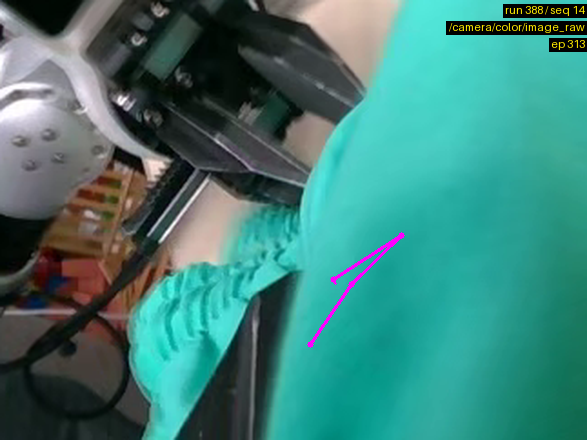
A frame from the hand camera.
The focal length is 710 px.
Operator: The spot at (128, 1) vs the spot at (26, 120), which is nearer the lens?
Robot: the spot at (128, 1)
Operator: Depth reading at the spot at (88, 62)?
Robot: approximately 20.6 cm
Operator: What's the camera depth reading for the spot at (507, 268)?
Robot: approximately 7.1 cm
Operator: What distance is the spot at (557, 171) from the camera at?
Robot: approximately 7.3 cm
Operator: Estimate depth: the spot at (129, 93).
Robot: approximately 21.1 cm
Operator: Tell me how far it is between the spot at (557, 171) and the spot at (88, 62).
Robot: approximately 16.4 cm
